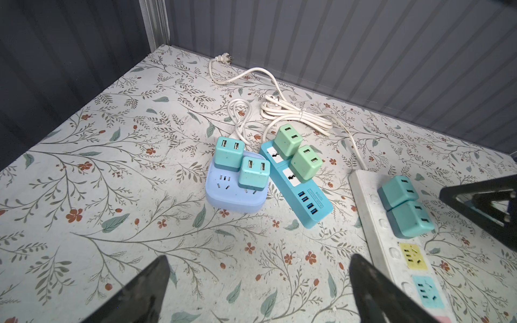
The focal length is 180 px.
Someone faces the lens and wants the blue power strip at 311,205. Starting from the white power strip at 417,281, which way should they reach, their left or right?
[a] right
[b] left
[a]
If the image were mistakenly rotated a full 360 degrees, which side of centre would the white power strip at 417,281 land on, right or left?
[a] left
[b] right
[b]
